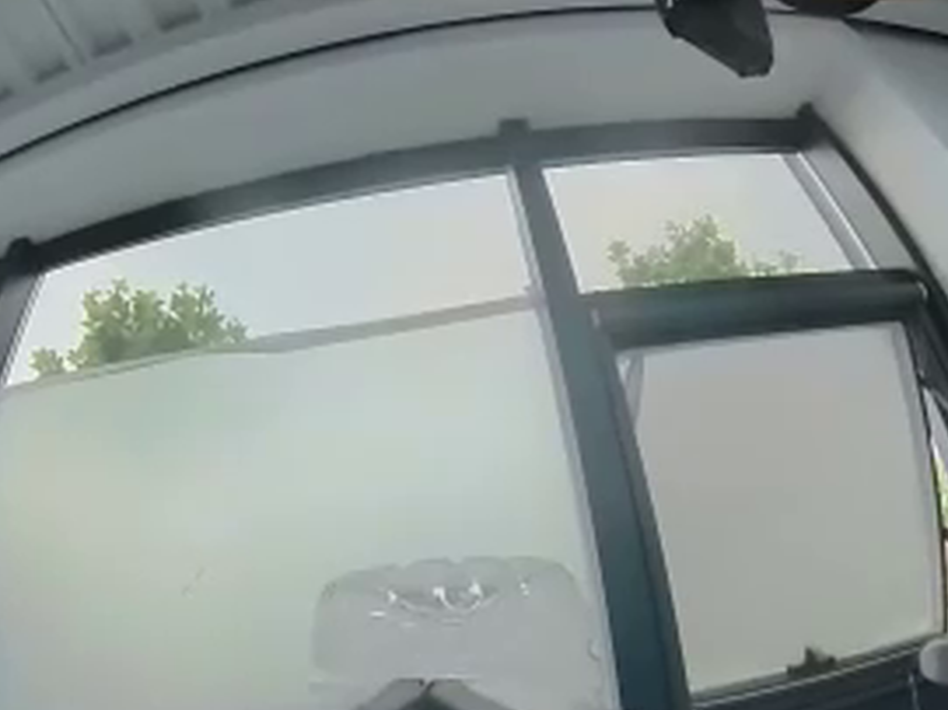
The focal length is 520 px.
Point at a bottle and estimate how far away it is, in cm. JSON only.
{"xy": [453, 606], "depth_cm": 35.1}
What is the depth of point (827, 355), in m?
1.03
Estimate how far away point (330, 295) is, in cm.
130.1
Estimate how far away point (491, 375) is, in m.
1.10
